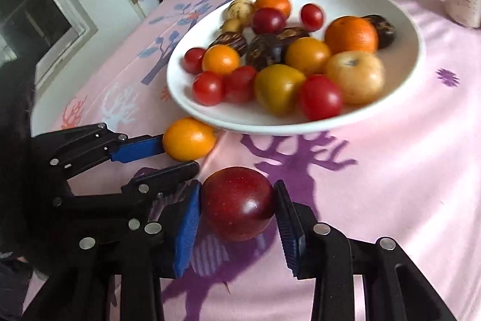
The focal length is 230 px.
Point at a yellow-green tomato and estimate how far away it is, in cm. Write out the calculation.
Pixel: (276, 84)
Edge pixels: (269, 111), (285, 65)
Size in the image = √((285 − 269)² + (111 − 65)²) = 49 px
Actual size ≈ 3.4 cm
Distance = focal length × actual size ÷ size in the image = 230 × 3.4 ÷ 49 = 16.0 cm
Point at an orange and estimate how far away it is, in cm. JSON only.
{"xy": [348, 33], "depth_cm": 14.8}
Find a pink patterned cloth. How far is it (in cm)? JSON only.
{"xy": [364, 187], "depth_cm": 12.3}
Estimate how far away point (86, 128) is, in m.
0.168
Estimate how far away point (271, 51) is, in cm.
17.4
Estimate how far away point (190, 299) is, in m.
0.116
